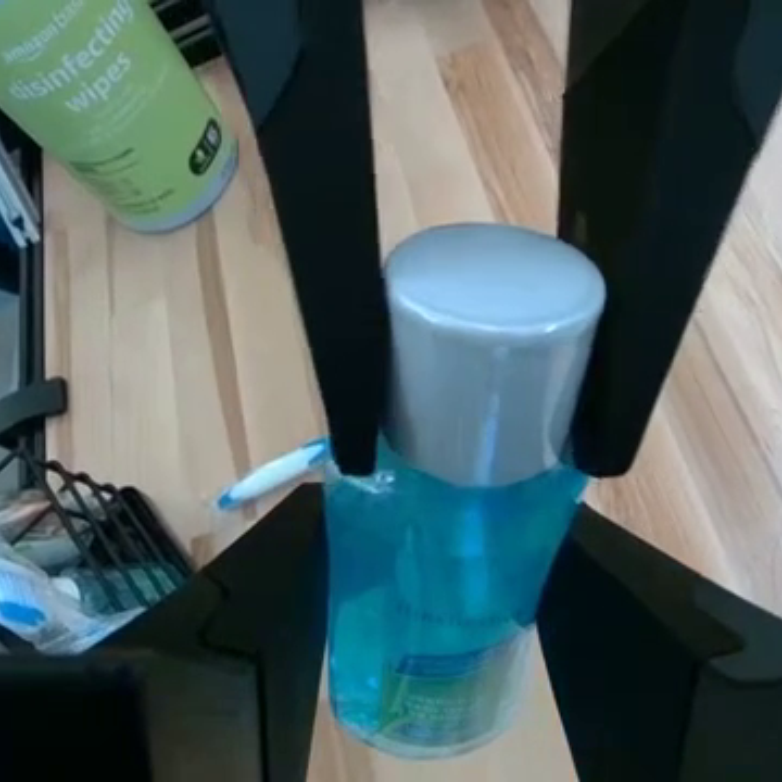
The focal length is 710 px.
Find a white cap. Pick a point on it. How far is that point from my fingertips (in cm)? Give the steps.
Where the fingertips would meet: pixel (430, 514), depth ≈ 10.9 cm
White cap: pixel (498, 294), depth ≈ 6.7 cm
Forward = object depth − fingertip depth = 6.7 − 10.9 = -4.2 cm
Right of the fingertips ≈ 0.3 cm
Down from the fingertips ≈ -2.8 cm
Total distance = √(forward² + right² + down²) = √((-4.2)² + 0.3² + (-2.8)²) = 5.1 cm
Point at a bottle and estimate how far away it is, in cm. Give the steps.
Location: (450, 522)
Edges: (377, 468), (569, 522)
Apparent size = √((569 − 377)² + (522 − 468)²) = 199 px
Physical size ≈ 2.3 cm
Depth = focal length × physical size / apparent size = 710 × 2.3 / 199 = 8.2 cm
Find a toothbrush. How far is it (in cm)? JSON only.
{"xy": [300, 459], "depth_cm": 39.0}
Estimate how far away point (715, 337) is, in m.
0.355
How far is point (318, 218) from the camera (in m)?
0.066
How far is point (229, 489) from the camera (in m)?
0.400
